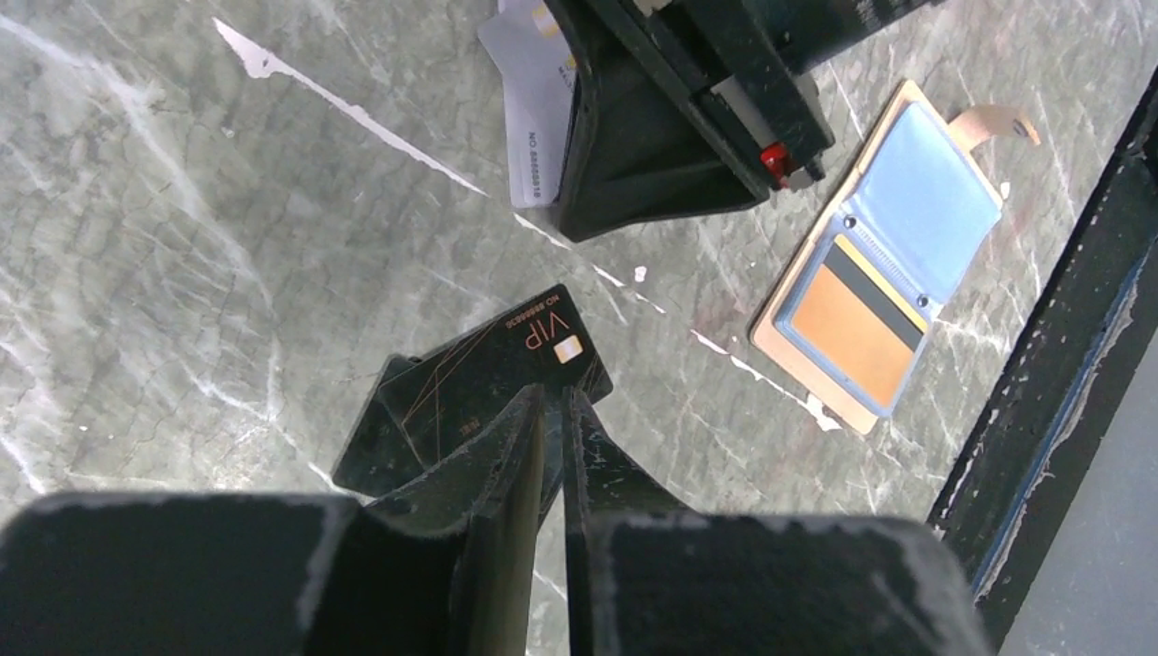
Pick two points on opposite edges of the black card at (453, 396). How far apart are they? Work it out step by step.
True span ~ 10.5 cm
Opposite edges: (348, 443), (589, 337)
Apparent span = sqrt((589 - 348)**2 + (443 - 337)**2) = 263 px
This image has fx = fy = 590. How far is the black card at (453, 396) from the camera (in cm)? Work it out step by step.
Distance from the camera = focal length * true span / apparent span = 590 * 10.5 / 263 = 23.6 cm
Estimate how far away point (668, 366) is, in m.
0.272
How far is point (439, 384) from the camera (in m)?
0.230
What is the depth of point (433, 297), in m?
0.227
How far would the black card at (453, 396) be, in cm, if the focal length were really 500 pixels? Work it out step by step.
Distance from the camera = focal length * true span / apparent span = 500 * 10.5 / 263 = 20.0 cm
